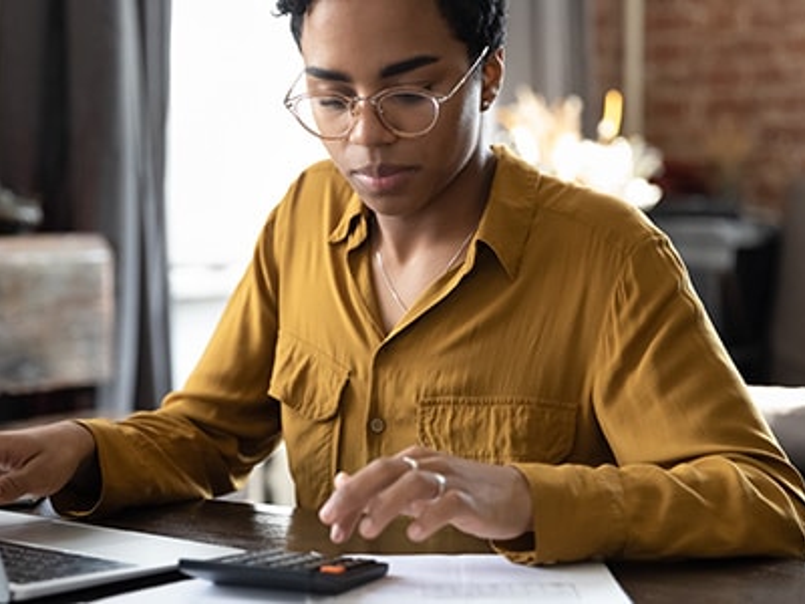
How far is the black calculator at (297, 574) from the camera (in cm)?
123.0
